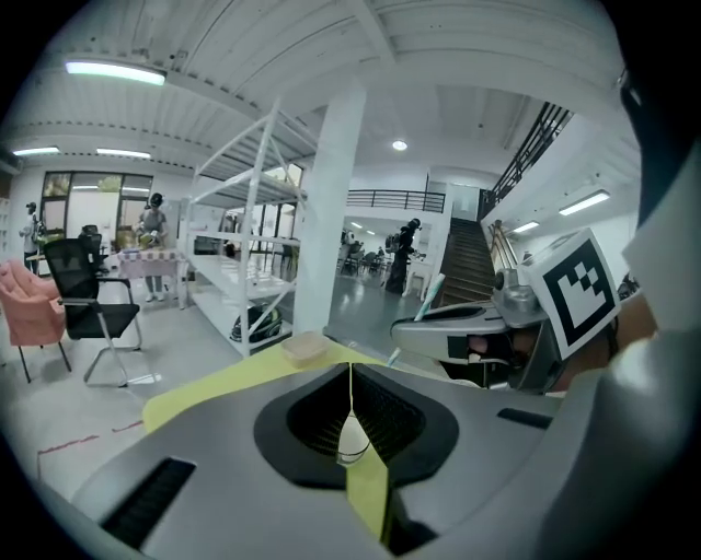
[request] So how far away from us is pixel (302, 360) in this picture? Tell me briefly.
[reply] It's roughly 0.47 m from the lens.
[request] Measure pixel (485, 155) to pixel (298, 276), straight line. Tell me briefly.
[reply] Close to 6.83 m.
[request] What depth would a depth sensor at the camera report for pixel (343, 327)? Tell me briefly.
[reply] Around 1.68 m.
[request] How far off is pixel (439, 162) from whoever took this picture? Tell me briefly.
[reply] The depth is 4.83 m.
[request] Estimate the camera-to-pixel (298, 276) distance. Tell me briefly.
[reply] Approximately 1.32 m.
